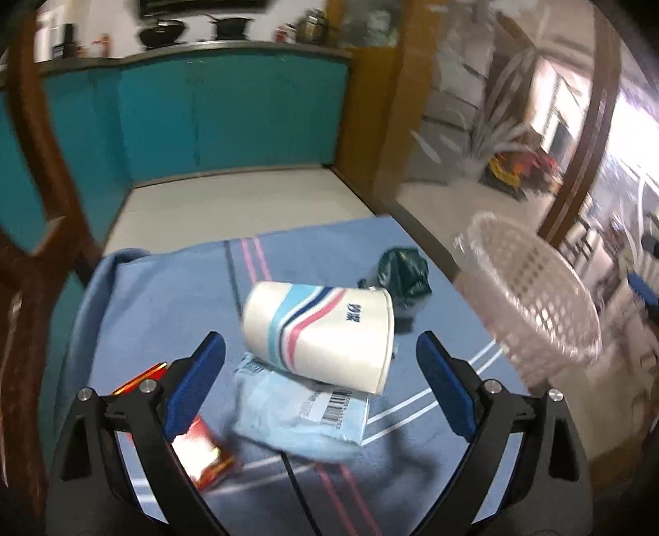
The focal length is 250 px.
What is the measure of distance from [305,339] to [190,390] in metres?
0.06

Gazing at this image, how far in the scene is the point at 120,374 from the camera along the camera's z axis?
5.72 inches

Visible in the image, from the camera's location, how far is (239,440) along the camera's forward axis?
134 millimetres

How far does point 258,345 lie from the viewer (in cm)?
13.2

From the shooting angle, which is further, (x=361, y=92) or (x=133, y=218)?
(x=361, y=92)

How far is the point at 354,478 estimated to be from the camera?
122mm

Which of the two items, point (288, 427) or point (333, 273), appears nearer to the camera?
point (288, 427)

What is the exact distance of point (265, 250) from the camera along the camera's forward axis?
0.27m

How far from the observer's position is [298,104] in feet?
3.95

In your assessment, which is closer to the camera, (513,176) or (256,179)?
(513,176)

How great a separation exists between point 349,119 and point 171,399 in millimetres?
1547

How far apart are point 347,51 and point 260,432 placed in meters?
1.73

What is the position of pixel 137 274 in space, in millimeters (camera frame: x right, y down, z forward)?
(-195, 9, 221)

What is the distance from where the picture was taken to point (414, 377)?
0.600 ft

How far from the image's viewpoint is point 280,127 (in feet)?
4.15

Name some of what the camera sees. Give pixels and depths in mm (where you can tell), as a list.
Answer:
- pale blue pouch (304,417)
- basket (531,288): 337 mm
- wrapper (202,445): 114 mm
- crumpled bag (404,273): 186 mm
- paper cup (321,330): 127 mm
- cloth (164,297): 210 mm

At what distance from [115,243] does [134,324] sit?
99.0 cm

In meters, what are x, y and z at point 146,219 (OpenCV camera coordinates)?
(-0.818, -0.219, 0.980)
